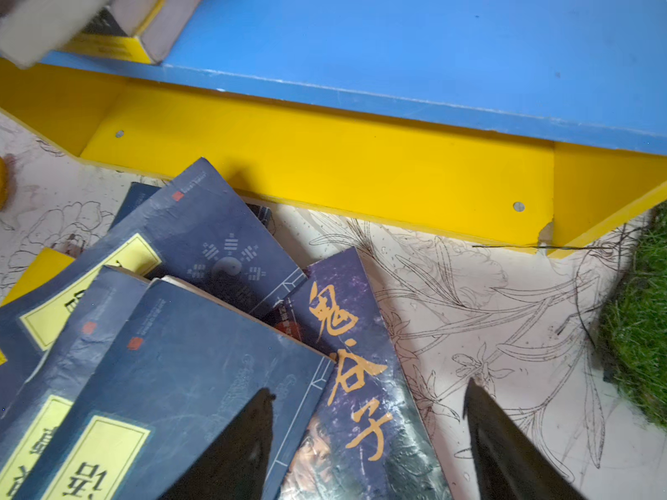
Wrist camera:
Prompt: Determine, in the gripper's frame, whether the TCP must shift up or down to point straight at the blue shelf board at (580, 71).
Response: up

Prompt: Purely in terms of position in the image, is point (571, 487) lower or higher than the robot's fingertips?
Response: lower

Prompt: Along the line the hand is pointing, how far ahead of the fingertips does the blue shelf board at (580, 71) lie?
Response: 95 millimeters

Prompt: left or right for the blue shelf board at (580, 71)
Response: right

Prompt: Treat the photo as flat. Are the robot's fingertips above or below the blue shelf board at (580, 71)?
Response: below

